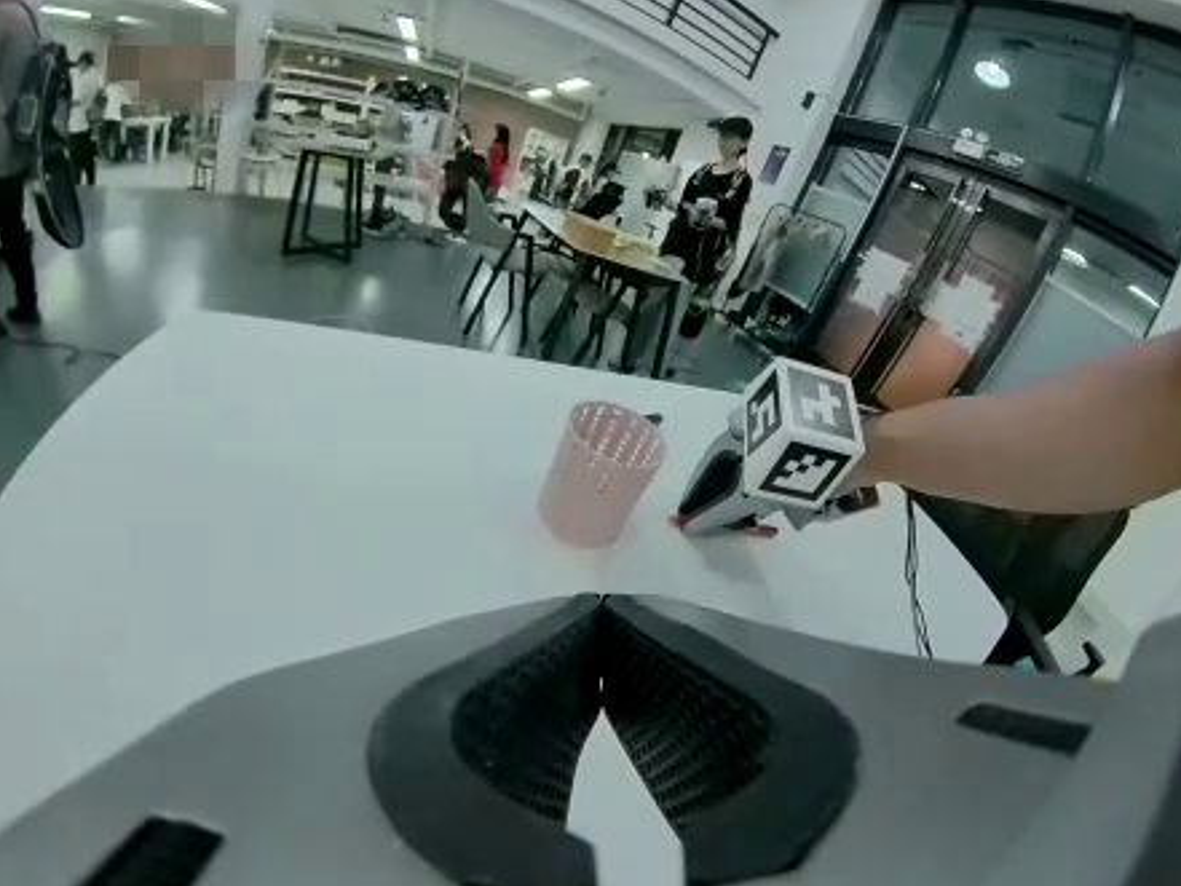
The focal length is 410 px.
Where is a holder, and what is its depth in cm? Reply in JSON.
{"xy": [601, 472], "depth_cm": 30.1}
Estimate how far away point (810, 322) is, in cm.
379.6
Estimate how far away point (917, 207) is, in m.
2.96
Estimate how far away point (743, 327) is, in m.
4.42
